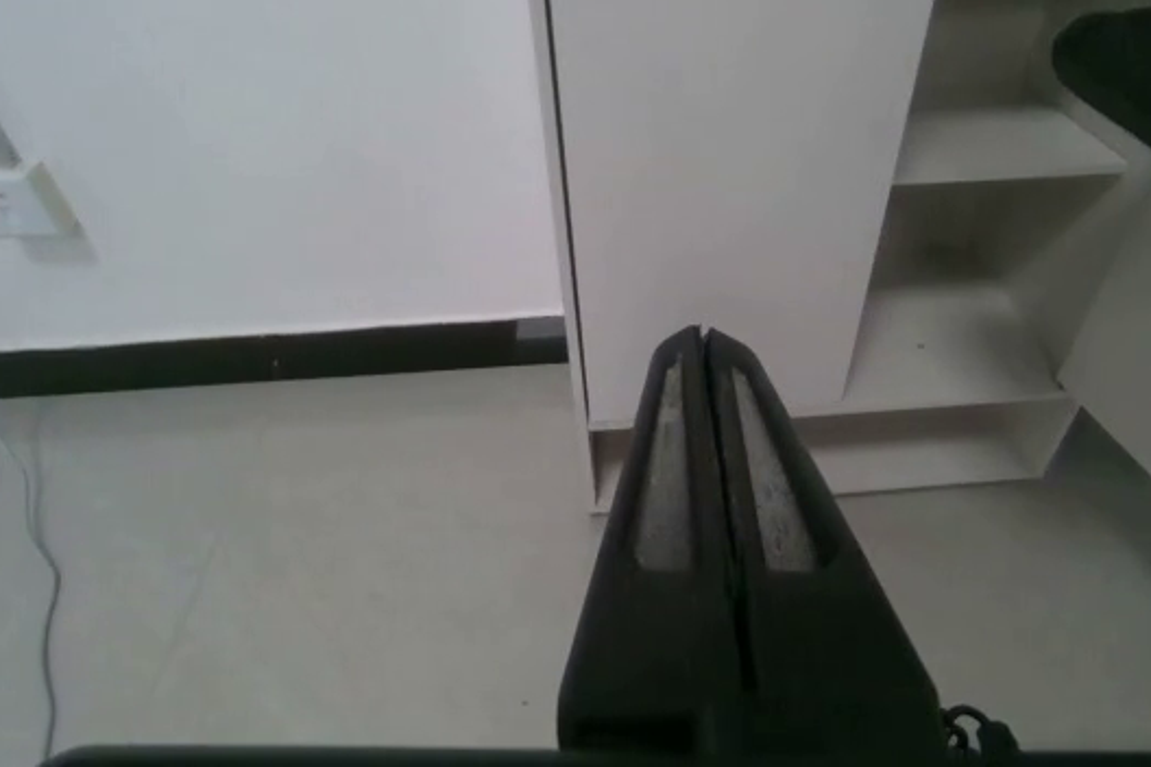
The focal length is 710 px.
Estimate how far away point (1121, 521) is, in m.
0.659
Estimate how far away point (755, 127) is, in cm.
42.2
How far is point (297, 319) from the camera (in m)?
0.736
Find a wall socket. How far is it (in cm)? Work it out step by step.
Position in the image: (16, 199)
Edge pixels: (13, 167), (22, 237)
Size in pixels = √((22 − 13)² + (237 − 167)²) = 71 px
Actual size ≈ 6.3 cm
Distance = focal length × actual size / size in pixels = 710 × 6.3 / 71 = 63.0 cm
